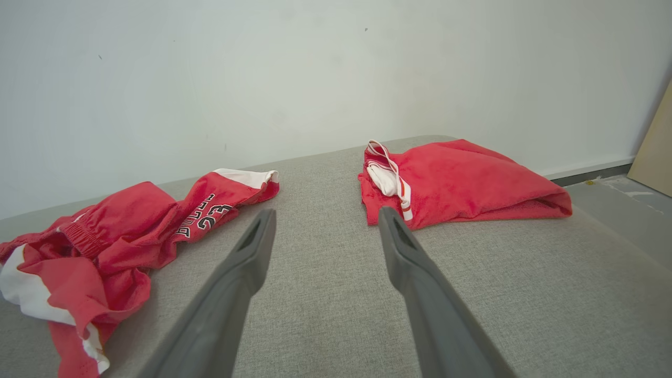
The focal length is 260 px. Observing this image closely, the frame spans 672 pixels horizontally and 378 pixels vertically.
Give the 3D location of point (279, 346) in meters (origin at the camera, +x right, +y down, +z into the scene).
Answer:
(-0.043, 0.106, 0.193)

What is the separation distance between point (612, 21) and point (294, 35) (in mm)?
828

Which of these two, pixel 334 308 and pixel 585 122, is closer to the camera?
pixel 334 308

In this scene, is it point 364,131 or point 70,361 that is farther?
point 364,131

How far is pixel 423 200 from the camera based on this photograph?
0.265 metres

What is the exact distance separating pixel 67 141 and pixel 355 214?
75.6cm

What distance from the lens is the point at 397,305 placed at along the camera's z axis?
207mm

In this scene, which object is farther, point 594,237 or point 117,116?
point 117,116

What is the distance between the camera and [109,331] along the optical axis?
0.199m

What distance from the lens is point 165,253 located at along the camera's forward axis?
0.268m

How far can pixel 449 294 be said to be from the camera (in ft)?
0.226

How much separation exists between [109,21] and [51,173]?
0.417 metres

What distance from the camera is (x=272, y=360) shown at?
186 mm

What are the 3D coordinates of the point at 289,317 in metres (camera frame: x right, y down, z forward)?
(-0.038, 0.091, 0.208)

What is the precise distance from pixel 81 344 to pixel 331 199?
0.877 feet

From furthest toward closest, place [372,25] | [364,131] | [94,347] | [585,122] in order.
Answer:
1. [585,122]
2. [364,131]
3. [372,25]
4. [94,347]

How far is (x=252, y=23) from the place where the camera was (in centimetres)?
54.0

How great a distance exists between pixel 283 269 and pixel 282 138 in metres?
0.489

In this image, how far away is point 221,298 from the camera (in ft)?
0.220

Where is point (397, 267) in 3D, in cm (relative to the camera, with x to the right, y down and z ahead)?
(2.0, 2.0, 8.4)

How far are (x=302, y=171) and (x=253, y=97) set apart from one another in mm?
311

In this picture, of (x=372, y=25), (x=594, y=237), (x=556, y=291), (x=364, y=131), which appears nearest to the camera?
(x=556, y=291)

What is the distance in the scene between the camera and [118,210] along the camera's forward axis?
24.9 cm
